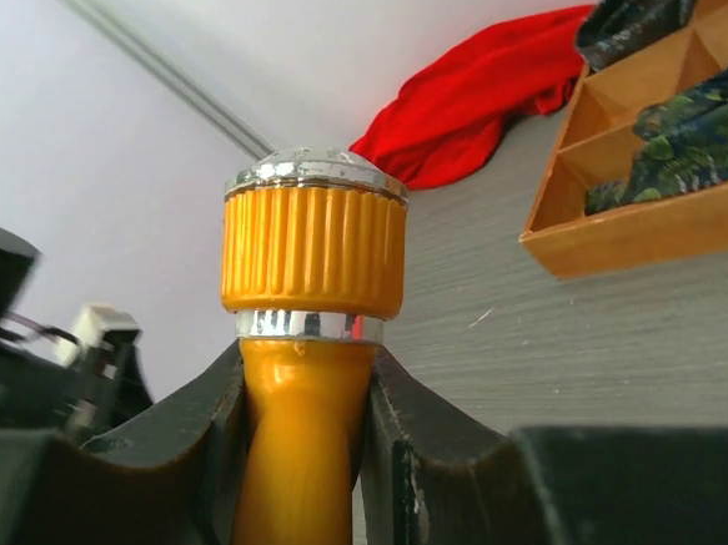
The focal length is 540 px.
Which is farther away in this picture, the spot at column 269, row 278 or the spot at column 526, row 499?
the spot at column 269, row 278
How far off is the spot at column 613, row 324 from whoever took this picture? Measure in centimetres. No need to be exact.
35 centimetres
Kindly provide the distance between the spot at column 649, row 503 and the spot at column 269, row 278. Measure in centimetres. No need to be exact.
8 centimetres
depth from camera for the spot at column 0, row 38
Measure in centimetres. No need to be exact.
73 centimetres
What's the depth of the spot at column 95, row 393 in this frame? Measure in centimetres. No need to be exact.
32 centimetres
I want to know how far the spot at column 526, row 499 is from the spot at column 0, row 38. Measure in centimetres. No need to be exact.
94 centimetres
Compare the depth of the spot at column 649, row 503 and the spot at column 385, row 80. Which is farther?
the spot at column 385, row 80
